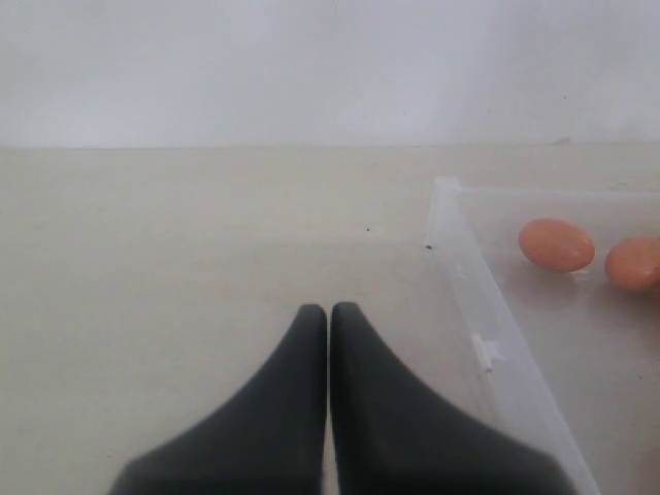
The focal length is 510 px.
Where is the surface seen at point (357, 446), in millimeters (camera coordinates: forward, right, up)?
(60, 3, -26)

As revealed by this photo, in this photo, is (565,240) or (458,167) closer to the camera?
(565,240)

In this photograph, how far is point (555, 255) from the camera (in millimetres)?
310

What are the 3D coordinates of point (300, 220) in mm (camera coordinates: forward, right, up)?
(382, -21, 3)

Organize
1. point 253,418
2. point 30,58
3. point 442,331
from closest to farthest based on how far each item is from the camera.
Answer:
1. point 253,418
2. point 442,331
3. point 30,58

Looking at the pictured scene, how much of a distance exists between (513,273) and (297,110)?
10.06 inches

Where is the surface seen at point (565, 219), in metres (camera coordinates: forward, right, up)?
(0.339, 0.157, 0.003)

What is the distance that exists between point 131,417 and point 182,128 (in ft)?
1.02

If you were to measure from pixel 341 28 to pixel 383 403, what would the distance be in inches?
16.48

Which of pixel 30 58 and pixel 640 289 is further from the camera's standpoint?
pixel 30 58

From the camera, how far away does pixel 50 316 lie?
0.951ft

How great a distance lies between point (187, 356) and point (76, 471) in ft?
0.23

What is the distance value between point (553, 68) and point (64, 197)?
0.44 m

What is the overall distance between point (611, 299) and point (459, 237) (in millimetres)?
106

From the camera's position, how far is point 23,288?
0.31m

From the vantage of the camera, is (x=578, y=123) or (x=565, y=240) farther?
(x=578, y=123)

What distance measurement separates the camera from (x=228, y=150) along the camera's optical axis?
19.23 inches

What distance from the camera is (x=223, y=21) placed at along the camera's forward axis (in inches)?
16.98

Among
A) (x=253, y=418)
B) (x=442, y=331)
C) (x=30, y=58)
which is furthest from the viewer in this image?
(x=30, y=58)

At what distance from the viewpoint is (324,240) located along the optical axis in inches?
14.12

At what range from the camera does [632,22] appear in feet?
1.51

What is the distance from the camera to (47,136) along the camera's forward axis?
0.48 meters

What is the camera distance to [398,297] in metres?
0.31
